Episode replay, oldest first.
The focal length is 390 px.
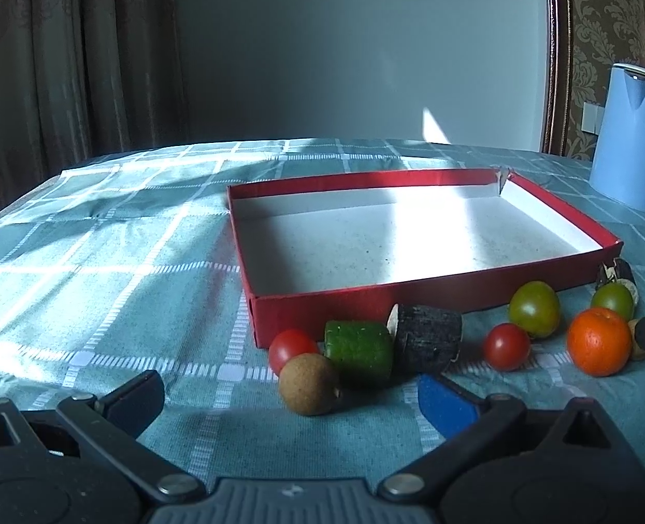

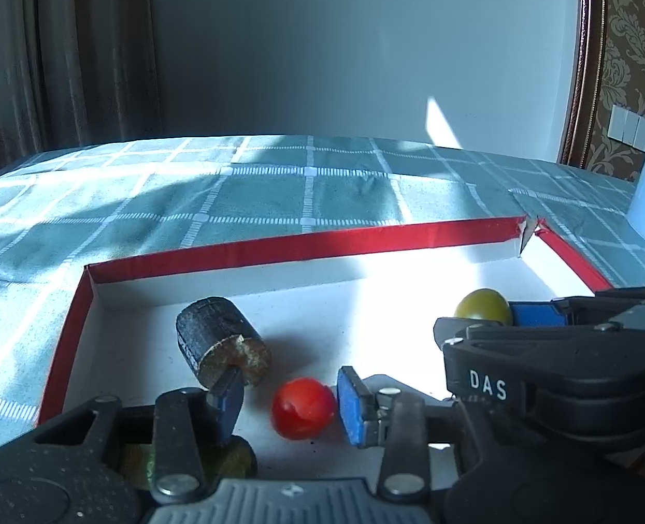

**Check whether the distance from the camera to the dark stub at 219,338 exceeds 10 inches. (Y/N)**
N

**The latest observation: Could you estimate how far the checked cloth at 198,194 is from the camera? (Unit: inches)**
14.2 inches

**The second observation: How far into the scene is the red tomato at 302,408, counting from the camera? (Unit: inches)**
5.4 inches

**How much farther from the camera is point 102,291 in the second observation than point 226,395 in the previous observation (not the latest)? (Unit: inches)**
1.1 inches

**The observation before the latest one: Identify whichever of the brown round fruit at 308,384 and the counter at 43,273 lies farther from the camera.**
the counter

